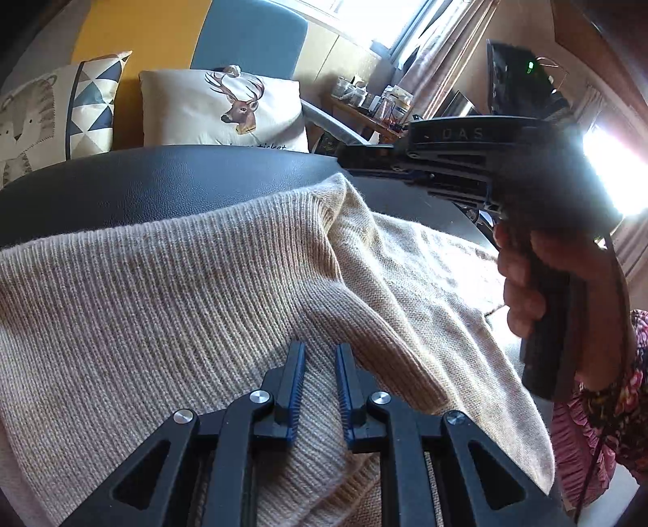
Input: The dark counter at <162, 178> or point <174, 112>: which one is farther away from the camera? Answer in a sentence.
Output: Point <174, 112> lies farther out.
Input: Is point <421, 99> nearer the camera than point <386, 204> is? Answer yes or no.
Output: No
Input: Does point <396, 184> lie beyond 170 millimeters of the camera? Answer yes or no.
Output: Yes
